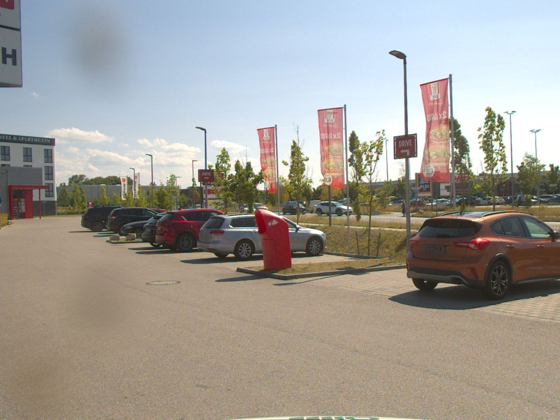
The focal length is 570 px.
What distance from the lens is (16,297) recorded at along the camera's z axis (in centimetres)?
1104

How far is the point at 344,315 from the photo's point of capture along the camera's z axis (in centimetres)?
843

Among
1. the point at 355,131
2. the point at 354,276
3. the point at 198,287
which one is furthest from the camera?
the point at 355,131

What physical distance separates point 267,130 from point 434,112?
1474 cm

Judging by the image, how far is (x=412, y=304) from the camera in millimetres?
9384

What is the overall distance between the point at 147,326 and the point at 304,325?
218cm

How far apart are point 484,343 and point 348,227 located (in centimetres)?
2823

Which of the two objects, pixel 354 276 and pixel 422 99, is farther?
pixel 422 99

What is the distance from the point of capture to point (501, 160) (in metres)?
18.3

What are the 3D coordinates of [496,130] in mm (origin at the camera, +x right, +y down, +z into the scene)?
(7269, -2543, 18682)

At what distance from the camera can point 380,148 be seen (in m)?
24.8

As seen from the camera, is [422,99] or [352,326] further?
[422,99]

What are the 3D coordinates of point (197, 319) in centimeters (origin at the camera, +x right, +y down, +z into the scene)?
(-122, 153, 840)

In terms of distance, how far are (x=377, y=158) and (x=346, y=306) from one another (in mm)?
16569

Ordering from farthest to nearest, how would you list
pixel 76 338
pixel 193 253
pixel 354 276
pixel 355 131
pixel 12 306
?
pixel 355 131, pixel 193 253, pixel 354 276, pixel 12 306, pixel 76 338

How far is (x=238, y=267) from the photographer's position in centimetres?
1622

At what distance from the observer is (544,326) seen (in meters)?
7.50

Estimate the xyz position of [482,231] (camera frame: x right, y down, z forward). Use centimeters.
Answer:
(355, 36, 978)

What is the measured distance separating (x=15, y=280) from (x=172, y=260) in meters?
5.77

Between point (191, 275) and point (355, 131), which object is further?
point (355, 131)

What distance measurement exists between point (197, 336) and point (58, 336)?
5.94 feet

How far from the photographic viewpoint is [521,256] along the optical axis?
10.1 m

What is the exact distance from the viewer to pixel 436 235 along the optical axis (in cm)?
1031
